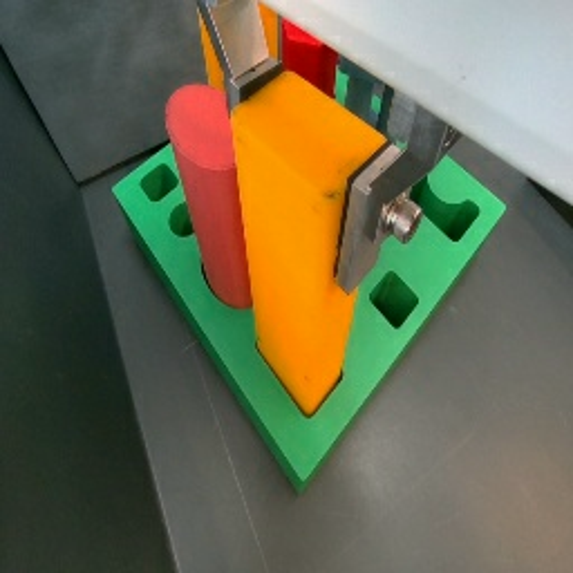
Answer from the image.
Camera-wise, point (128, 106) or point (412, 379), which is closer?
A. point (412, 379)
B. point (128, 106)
A
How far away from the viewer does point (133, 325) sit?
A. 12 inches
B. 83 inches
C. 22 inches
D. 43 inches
A
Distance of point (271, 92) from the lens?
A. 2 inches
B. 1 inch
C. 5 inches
C
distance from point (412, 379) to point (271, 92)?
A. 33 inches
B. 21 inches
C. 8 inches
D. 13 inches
C
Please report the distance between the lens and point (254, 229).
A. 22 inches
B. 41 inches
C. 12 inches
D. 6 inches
D
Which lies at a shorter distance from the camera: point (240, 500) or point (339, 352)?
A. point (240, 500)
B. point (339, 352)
B
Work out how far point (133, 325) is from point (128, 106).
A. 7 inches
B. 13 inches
A
